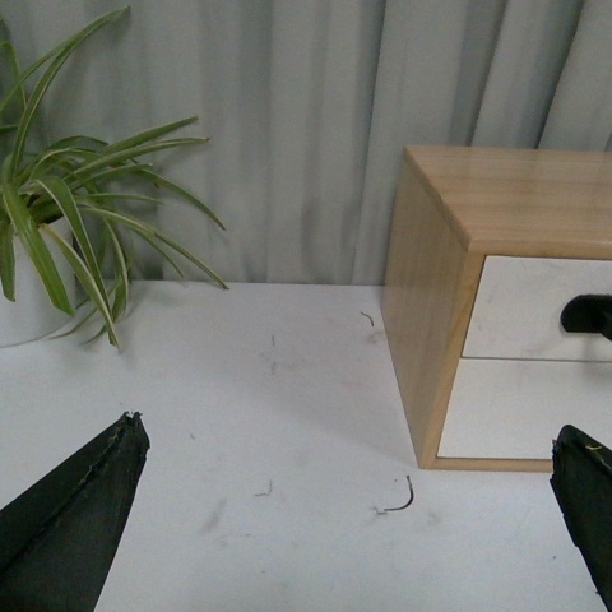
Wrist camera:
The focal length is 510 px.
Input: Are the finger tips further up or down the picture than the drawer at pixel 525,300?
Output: Down
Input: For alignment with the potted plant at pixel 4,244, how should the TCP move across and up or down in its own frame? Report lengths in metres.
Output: 0.249 metres left, then 0.090 metres down
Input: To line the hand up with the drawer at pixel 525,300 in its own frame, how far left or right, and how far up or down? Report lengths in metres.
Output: 0.144 metres right, then 0.091 metres down
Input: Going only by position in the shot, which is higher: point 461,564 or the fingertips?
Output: The fingertips
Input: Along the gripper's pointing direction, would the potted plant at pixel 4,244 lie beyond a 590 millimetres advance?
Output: No
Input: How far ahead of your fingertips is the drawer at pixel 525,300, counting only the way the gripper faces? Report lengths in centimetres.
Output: 21.8 centimetres
